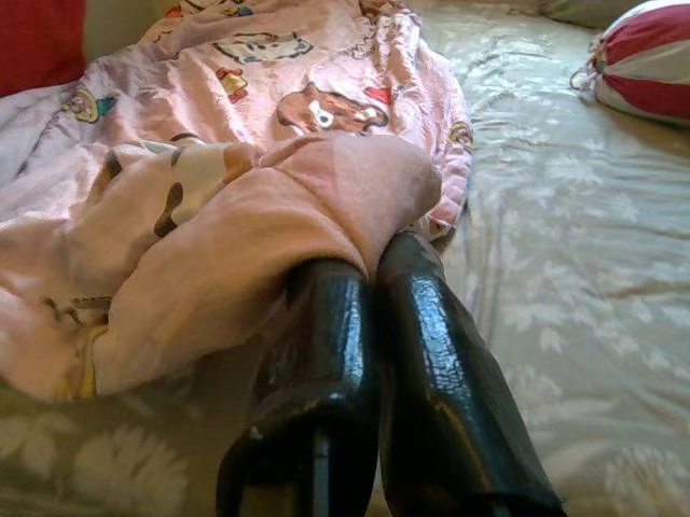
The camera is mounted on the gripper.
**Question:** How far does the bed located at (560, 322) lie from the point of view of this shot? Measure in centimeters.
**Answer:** 47.5

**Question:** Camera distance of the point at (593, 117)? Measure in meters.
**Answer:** 0.840

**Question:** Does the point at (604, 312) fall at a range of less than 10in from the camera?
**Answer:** no

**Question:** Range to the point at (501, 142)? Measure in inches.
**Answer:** 29.6

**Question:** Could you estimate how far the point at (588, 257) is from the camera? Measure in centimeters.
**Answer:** 55.3

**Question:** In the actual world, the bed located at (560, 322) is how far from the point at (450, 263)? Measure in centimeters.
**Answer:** 13.9

